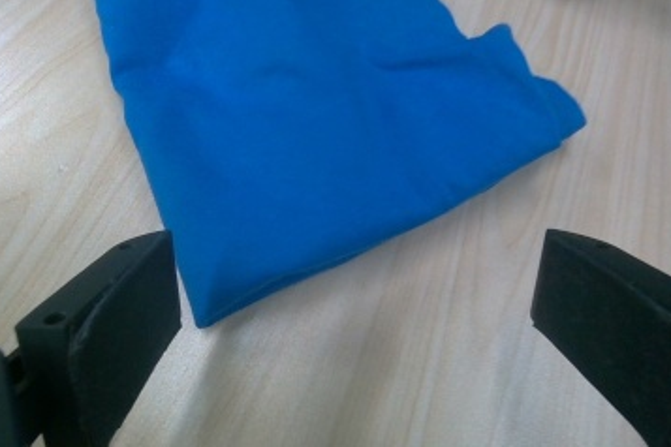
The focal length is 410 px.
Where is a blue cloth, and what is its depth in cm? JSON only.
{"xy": [326, 117], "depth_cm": 14.5}
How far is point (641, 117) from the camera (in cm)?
18.2
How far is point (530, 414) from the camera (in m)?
0.128
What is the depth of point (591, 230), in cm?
15.7
